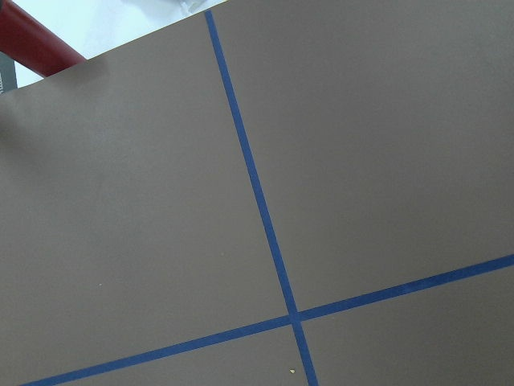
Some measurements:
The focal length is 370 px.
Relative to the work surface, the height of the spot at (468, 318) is 0 inches.
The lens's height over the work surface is 16 inches.
